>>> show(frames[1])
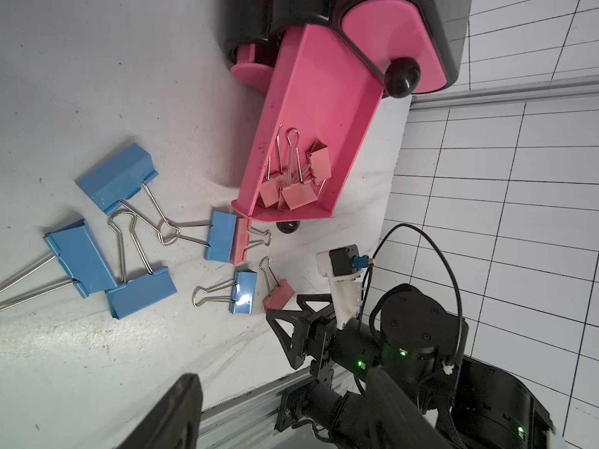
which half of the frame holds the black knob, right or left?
right
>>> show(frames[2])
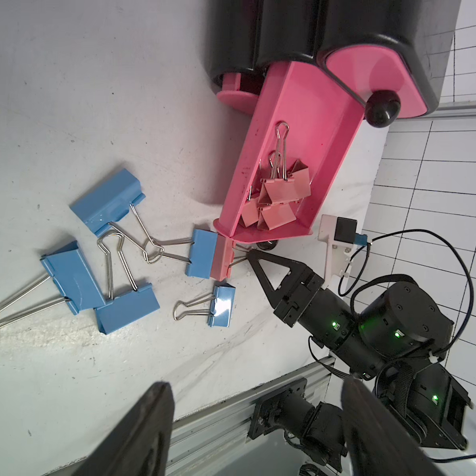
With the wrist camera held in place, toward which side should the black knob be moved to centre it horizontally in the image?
left
